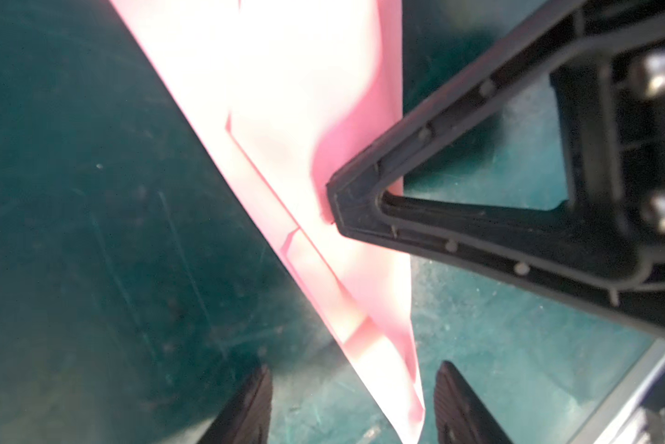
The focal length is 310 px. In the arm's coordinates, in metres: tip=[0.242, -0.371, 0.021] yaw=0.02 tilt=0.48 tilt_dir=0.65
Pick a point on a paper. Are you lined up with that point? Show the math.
Paper: pixel (298, 60)
Going straight down, the gripper lands at: (338, 340)
Gap right in the picture ≈ -0.011 m
Gap up in the picture ≈ 0.082 m
Picture right, in the arm's axes = (cos(yaw), sin(yaw)) = (cos(0.02), sin(0.02)) = (1.000, 0.020)
Picture up, in the arm's axes = (-sin(yaw), cos(yaw)) = (-0.020, 1.000)
Move = gap right × picture right + gap up × picture up = -0.011 × (1.000, 0.020) + 0.082 × (-0.020, 1.000) = (-0.013, 0.082) m
Goal = tip + move = (0.242, -0.371) + (-0.013, 0.082) = (0.229, -0.289) m
Distance to move = √((-0.013)² + 0.082²) = 0.083 m
Lined up (within 0.02 m)? 0.083 ≥ 0.02, so no
